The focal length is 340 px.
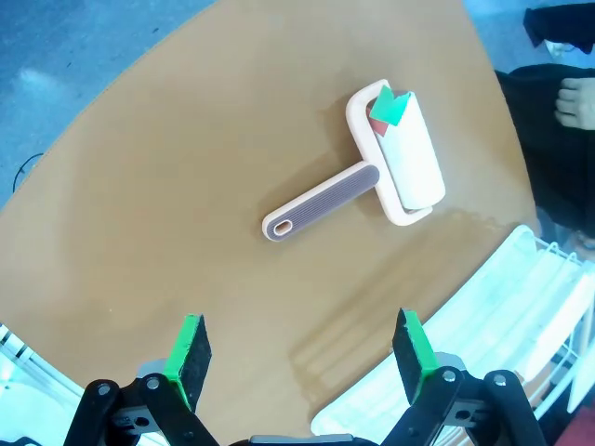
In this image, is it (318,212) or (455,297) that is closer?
(318,212)

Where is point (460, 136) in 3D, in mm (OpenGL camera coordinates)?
(187, 105, -344)

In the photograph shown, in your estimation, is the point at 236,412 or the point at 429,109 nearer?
the point at 429,109

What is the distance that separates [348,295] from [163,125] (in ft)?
0.83

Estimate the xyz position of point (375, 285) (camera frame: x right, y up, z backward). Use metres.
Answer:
(0.087, -0.064, -0.367)

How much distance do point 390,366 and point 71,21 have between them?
3.834ft

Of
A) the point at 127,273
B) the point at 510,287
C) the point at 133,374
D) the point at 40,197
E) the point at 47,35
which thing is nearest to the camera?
the point at 40,197

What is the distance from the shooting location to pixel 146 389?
0.10 meters

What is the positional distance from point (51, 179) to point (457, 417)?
312 mm

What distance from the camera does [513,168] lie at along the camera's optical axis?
15.30 inches

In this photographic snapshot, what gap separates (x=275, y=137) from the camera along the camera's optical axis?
0.924 feet

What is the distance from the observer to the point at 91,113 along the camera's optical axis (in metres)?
0.22

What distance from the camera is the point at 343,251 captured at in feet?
1.11

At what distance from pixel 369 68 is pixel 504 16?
1572 mm

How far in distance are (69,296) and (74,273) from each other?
2.6cm

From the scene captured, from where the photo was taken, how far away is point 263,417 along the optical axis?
0.38 metres

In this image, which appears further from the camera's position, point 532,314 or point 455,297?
point 455,297

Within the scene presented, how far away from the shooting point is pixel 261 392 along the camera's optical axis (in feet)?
1.20

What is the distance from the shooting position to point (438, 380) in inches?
3.97

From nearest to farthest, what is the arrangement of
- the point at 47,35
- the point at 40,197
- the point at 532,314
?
the point at 40,197 → the point at 532,314 → the point at 47,35

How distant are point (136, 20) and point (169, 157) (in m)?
0.84

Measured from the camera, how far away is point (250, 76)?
25.8 cm

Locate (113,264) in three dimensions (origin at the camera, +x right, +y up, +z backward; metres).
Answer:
(-0.163, -0.032, -0.268)
